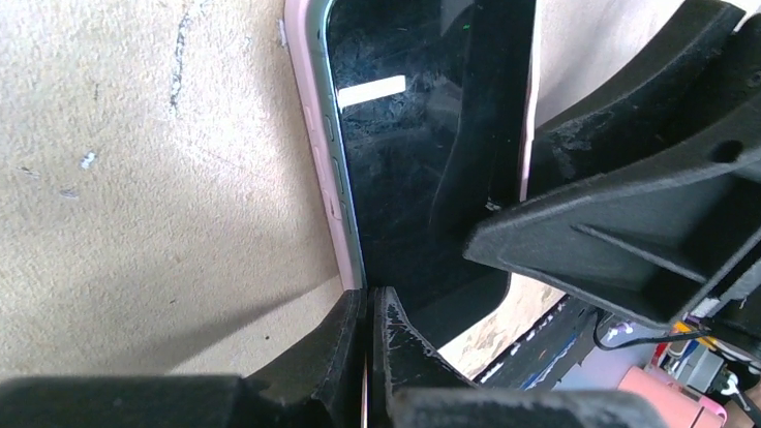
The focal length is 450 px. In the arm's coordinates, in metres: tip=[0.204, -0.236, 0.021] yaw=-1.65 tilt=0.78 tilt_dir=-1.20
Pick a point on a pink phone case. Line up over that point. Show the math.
Pink phone case: pixel (295, 14)
Spot straight below the gripper: (339, 272)
Gap right in the picture ≈ -0.014 m
Gap up in the picture ≈ 0.085 m
Picture right, in the arm's axes = (cos(yaw), sin(yaw)) = (cos(-1.65), sin(-1.65)) = (-0.079, -0.997)
Picture up, in the arm's axes = (-sin(yaw), cos(yaw)) = (0.997, -0.079)
Move = gap right × picture right + gap up × picture up = -0.014 × (-0.079, -0.997) + 0.085 × (0.997, -0.079) = (0.086, 0.007) m
New position = tip + move = (0.204, -0.236) + (0.086, 0.007) = (0.290, -0.229) m
Distance to move = √(0.086² + 0.007²) = 0.086 m
Lined up to begin with (within 0.02 m)? 0.086 ≥ 0.02, so no
